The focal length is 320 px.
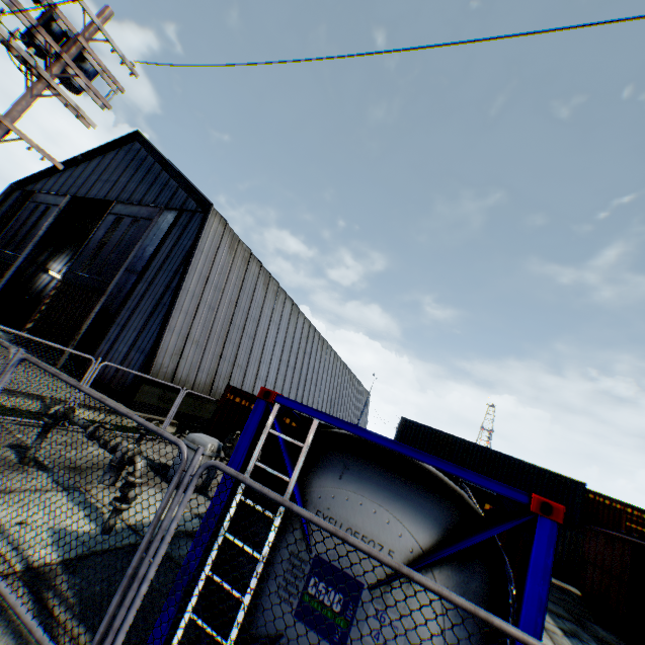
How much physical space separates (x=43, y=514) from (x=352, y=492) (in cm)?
531

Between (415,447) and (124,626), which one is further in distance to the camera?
(415,447)

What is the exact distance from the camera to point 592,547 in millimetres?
16700

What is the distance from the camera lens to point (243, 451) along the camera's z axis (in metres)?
3.53

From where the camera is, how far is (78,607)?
12.2 ft

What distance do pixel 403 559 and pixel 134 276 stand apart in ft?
63.3

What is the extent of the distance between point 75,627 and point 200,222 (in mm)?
17376

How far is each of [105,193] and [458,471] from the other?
90.9 ft

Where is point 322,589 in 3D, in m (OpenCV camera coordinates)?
(0.00, 2.31, 2.80)

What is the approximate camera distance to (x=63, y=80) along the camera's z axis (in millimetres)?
7849

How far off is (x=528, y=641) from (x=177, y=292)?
17.1 m

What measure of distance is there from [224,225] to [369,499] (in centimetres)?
1851

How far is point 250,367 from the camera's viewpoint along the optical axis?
21.9m

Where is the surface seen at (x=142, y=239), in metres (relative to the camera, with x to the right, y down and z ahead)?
(-10.51, -4.82, 18.84)

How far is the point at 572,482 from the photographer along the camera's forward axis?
21.3 meters

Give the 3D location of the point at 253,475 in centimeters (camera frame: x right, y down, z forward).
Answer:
(-77, 171, 362)

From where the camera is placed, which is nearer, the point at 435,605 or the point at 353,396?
the point at 435,605

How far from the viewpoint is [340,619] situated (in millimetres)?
2677

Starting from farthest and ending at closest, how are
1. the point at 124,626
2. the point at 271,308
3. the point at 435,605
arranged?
the point at 271,308
the point at 124,626
the point at 435,605

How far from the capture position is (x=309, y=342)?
1238 inches

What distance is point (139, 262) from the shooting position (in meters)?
18.3

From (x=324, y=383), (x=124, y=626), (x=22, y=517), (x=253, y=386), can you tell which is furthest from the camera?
(x=324, y=383)

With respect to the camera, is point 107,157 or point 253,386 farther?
point 107,157
